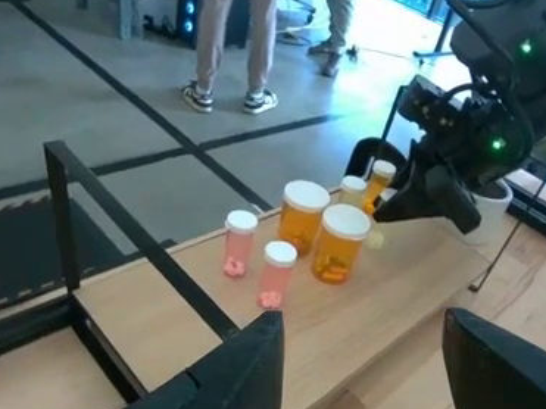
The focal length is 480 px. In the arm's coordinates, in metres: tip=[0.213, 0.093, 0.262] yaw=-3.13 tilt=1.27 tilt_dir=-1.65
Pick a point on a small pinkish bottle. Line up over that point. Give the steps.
Small pinkish bottle: at (242, 219)
Spot straight below the gripper: below the image
Error right in the image ≈ -0.034 m
Error up in the image ≈ 0.263 m
Image right, in the arm's axes = (cos(yaw), sin(yaw)) = (cos(-3.13), sin(-3.13)) = (-1.000, -0.012)
Image up, in the arm's axes = (-sin(yaw), cos(yaw)) = (0.012, -1.000)
Move = error right × image right + error up × image up = -0.034 × (-1.000, -0.012) + 0.263 × (0.012, -1.000) = (0.037, -0.263) m
Target = tip + move = (0.213, 0.093) + (0.037, -0.263) = (0.250, -0.170) m
Distance to move = √(0.037² + (-0.263)²) = 0.266 m
Lined up to begin with (within 0.02 m)? 0.266 ≥ 0.02, so no
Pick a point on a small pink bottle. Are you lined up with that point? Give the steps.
Small pink bottle: at (280, 250)
Spot straight below the gripper: below the image
Error right in the image ≈ 0.002 m
Error up in the image ≈ 0.233 m
Image right, in the arm's axes = (cos(yaw), sin(yaw)) = (cos(-3.13), sin(-3.13)) = (-1.000, -0.012)
Image up, in the arm's axes = (-sin(yaw), cos(yaw)) = (0.012, -1.000)
Move = error right × image right + error up × image up = 0.002 × (-1.000, -0.012) + 0.233 × (0.012, -1.000) = (0.001, -0.233) m
Target = tip + move = (0.213, 0.093) + (0.001, -0.233) = (0.214, -0.140) m
Distance to move = √(0.001² + (-0.233)²) = 0.233 m
Lined up (within 0.02 m)? 0.233 ≥ 0.02, so no
